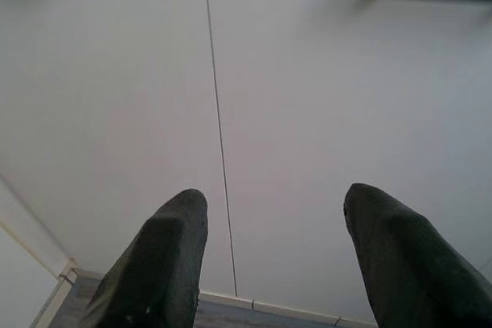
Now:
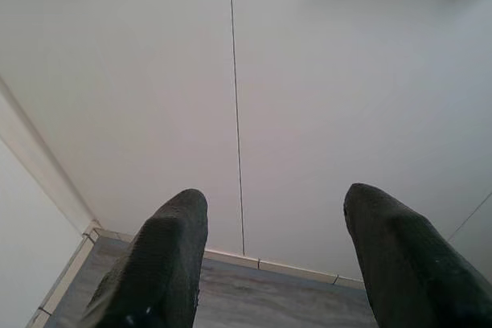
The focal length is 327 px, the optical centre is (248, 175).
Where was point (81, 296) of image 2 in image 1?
out of view
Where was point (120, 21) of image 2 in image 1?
[79, 54]
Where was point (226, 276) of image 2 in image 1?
[217, 320]
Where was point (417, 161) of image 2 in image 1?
[430, 206]
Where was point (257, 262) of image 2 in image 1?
[251, 303]
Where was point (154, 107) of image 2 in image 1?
[127, 147]
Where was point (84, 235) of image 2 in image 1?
[61, 276]
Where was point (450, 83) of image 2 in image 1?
[471, 123]
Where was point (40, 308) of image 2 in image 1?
out of view
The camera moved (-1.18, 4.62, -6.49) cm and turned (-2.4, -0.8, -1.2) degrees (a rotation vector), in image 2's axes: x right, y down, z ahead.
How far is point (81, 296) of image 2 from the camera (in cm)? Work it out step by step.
Match in image 1: out of view, so can't triangulate
Estimated depth ≈ 84.3 cm
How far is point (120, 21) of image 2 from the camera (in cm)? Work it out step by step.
Match in image 1: (79, 54)
Lens distortion: small
With the camera's turn undone = (79, 54) rotated by (2.4, 0.8, 1.2) degrees = (85, 36)
Disparity in x = 85 - 120 = -35 px
Pixels from centre = 85 - 248 = -163 px
Depth = (focal length × move right - pixels from centre × move ahead) / disparity = (327 × (-1.18) - (-163) × (-6.49)) / (-35) = (-385.86 - 1057.87) / (-35) = -1443.73 / (-35) = 41.2 cm
